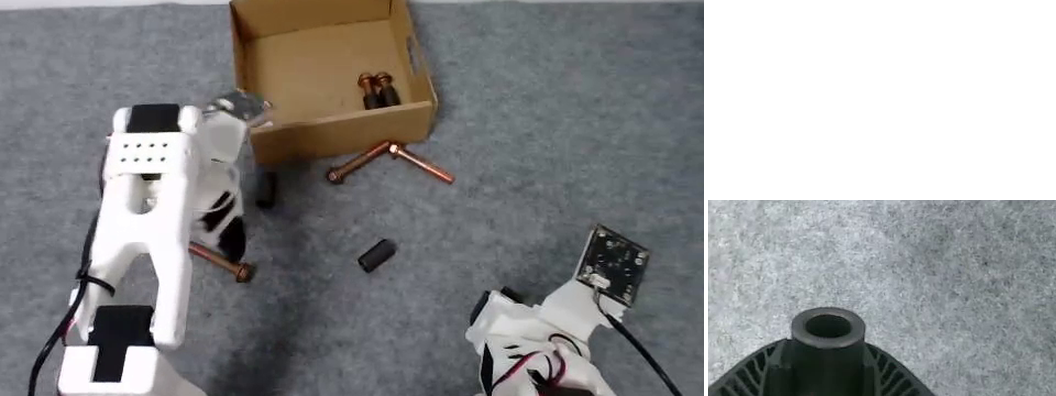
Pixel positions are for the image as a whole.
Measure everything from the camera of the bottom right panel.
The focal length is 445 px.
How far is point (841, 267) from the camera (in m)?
0.222
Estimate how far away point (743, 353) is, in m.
0.229
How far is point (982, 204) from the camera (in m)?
0.209
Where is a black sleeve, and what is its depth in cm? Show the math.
Position in the image: (825, 392)
Opposite edges: (791, 377), (863, 383)
Size in the image = √((863 − 791)² + (383 − 377)²) = 72 px
Real size ≈ 2.0 cm
Distance = focal length × real size ÷ size in the image = 445 × 2.0 ÷ 72 = 12.4 cm
